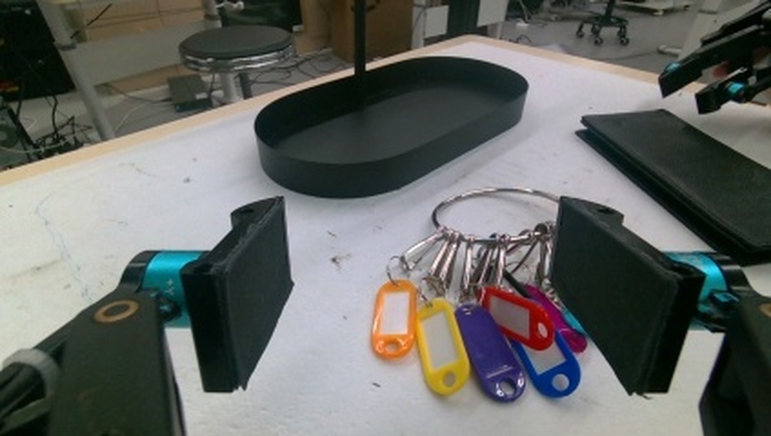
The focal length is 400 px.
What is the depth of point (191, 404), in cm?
17.2
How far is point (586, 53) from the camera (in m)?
2.75
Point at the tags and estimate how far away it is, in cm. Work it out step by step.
Location: (473, 327)
Endpoints: (465, 306), (513, 401)
Span in pixels = √((513 - 465)² + (401 - 306)²) = 106 px
Actual span ≈ 4.8 cm
Distance from the camera = focal length · actual span / span in pixels = 400 · 4.8 / 106 = 18.1 cm
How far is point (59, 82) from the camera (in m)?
2.06
